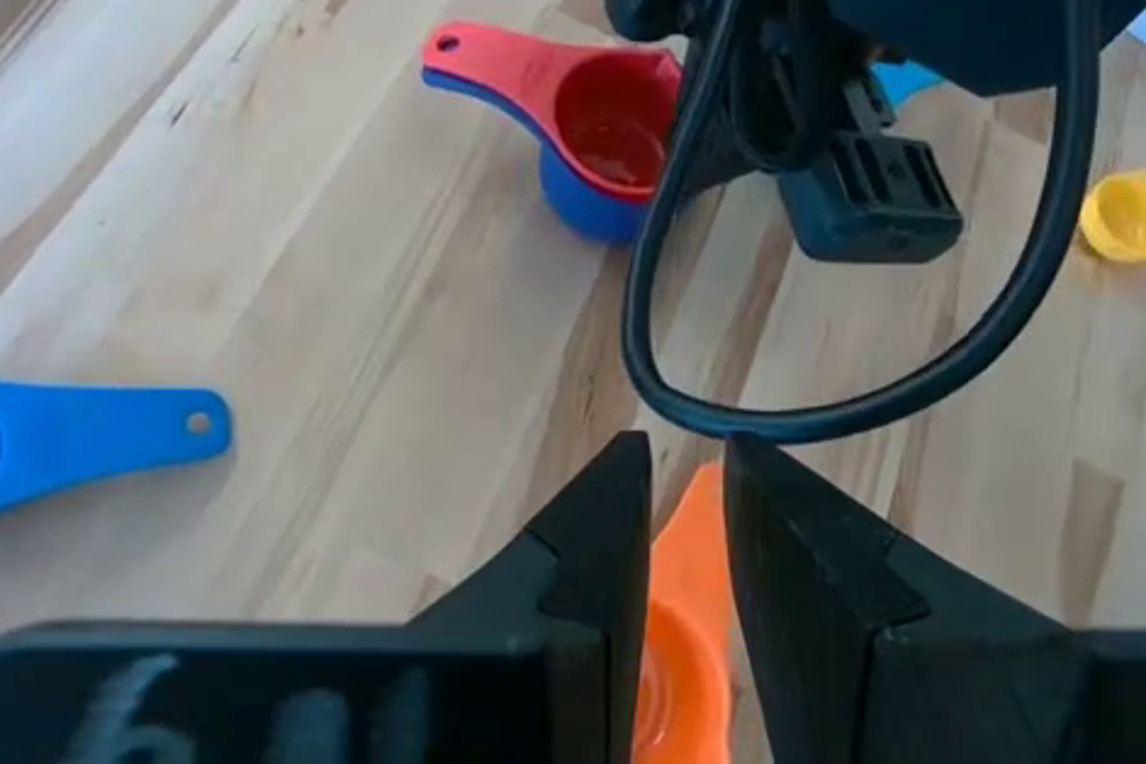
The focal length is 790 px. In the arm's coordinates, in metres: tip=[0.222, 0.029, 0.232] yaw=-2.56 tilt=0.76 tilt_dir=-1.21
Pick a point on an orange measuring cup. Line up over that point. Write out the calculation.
Orange measuring cup: at (684, 675)
Going straight down, the gripper lands at: (529, 596)
Gap right in the picture ≈ 0.058 m
Gap up in the picture ≈ -0.031 m
Picture right, in the arm's axes = (cos(yaw), sin(yaw)) = (cos(-2.56), sin(-2.56)) = (-0.836, -0.549)
Picture up, in the arm's axes = (-sin(yaw), cos(yaw)) = (0.549, -0.836)
Move = gap right * picture right + gap up * picture up = 0.058 * (-0.836, -0.549) + (-0.031) * (0.549, -0.836) = (-0.066, -0.006) m
New position = tip + move = (0.222, 0.029) + (-0.066, -0.006) = (0.156, 0.023) m
Length of the move = sqrt((-0.066)^2 + (-0.006)^2) = 0.066 m
Already lined up (within 0.02 m)? 0.066 >= 0.02, so no
